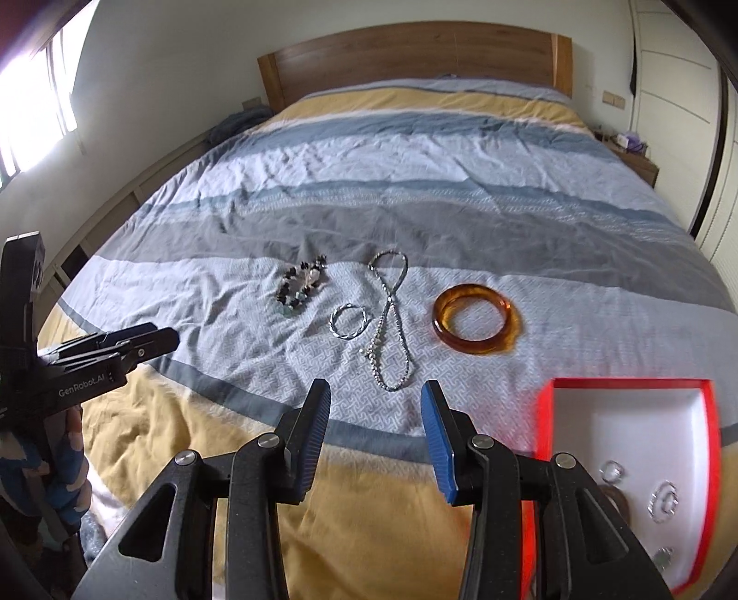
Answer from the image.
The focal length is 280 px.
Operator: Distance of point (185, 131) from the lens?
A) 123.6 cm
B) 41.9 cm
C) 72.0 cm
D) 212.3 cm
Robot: A
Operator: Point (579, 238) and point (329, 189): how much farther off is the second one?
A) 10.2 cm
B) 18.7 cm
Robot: B
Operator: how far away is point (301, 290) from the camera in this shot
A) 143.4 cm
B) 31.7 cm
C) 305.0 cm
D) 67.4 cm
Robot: B
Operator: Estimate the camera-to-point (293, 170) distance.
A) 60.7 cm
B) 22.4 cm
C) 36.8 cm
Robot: A
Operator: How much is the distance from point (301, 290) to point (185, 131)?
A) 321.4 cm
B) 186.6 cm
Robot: B
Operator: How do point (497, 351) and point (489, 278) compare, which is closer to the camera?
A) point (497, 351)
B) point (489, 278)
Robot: A
